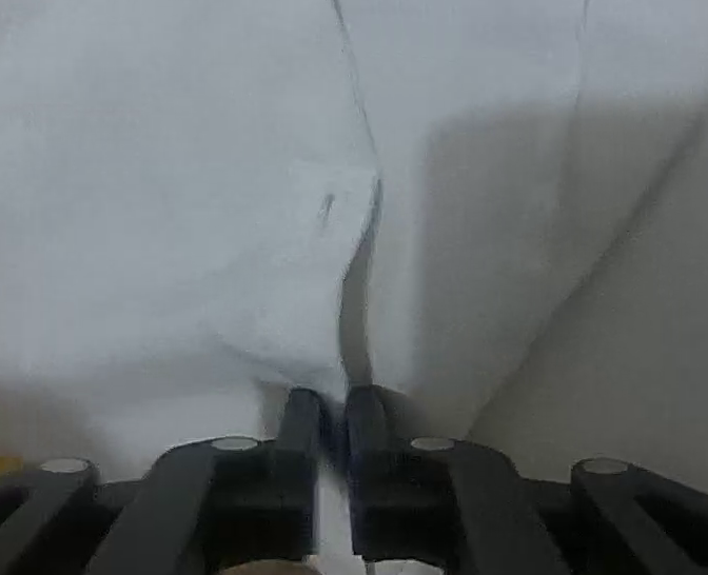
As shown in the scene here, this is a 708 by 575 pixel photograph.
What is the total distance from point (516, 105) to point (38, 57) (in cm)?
11.6

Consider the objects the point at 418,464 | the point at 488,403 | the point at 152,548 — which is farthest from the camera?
the point at 488,403

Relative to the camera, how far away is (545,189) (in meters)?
0.128

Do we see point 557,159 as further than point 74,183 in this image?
No

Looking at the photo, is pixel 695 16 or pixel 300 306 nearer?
pixel 695 16

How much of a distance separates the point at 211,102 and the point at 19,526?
10.6 cm

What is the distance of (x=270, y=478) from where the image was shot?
9.6cm

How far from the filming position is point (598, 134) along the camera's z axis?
4.83 inches

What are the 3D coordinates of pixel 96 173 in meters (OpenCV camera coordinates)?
(-0.059, -0.026, 0.174)

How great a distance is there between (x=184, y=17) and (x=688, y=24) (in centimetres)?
10.0

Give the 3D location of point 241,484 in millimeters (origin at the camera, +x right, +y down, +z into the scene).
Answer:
(-13, 24, 92)

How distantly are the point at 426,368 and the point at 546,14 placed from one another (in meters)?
0.065

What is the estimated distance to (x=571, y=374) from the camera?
0.137 meters

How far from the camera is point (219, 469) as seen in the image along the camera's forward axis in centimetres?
9.2

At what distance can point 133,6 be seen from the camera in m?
0.160

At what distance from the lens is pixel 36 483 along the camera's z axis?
80 mm

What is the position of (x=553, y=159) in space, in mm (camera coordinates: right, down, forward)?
(33, -21, 127)

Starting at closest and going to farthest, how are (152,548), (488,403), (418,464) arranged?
(152,548) < (418,464) < (488,403)

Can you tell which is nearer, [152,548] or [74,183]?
[152,548]

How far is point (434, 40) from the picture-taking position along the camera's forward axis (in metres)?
0.131

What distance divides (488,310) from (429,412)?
0.022 meters

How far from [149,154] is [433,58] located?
6.9 cm

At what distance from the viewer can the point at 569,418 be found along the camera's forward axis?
0.455 ft
